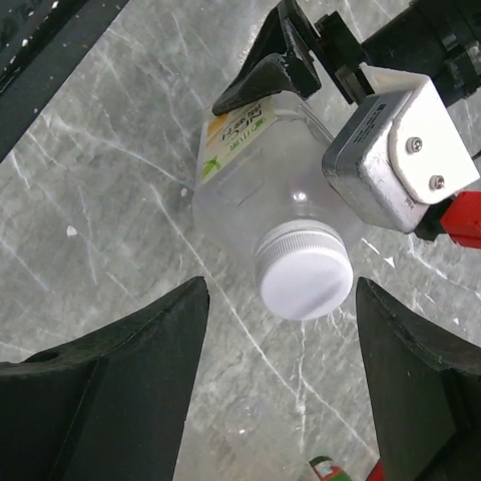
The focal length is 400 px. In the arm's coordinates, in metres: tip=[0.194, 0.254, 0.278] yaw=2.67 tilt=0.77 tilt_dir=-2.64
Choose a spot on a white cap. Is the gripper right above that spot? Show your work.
White cap: pixel (303, 266)
Where the gripper would land: (276, 284)
Gap right in the picture ≈ 0.010 m
Gap up in the picture ≈ 0.007 m
Picture right, in the arm's axes = (cos(yaw), sin(yaw)) = (cos(2.67), sin(2.67)) = (-0.891, 0.454)
Picture up, in the arm's axes = (-sin(yaw), cos(yaw)) = (-0.454, -0.891)
Move = gap right × picture right + gap up × picture up = 0.010 × (-0.891, 0.454) + 0.007 × (-0.454, -0.891) = (-0.012, -0.002) m
Goal = tip + move = (0.194, 0.254) + (-0.012, -0.002) = (0.182, 0.252) m
Length of the move = √((-0.012)² + (-0.002)²) = 0.012 m
Lined up (within 0.02 m)? 0.012 < 0.02, so yes
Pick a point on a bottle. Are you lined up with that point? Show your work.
Bottle: pixel (265, 200)
Where the gripper would land: (276, 284)
Gap right in the picture ≈ 0.010 m, after correcting for the viewing angle (in raw pixels, the point is left of the landing spot)
Gap up in the picture ≈ 0.026 m
Picture right, in the arm's axes = (cos(yaw), sin(yaw)) = (cos(2.67), sin(2.67)) = (-0.891, 0.454)
Picture up, in the arm's axes = (-sin(yaw), cos(yaw)) = (-0.454, -0.891)
Move = gap right × picture right + gap up × picture up = 0.010 × (-0.891, 0.454) + 0.026 × (-0.454, -0.891) = (-0.021, -0.019) m
Goal = tip + move = (0.194, 0.254) + (-0.021, -0.019) = (0.173, 0.235) m
Length of the move = √((-0.021)² + (-0.019)²) = 0.028 m
Lined up (within 0.02 m)? 0.028 ≥ 0.02, so no
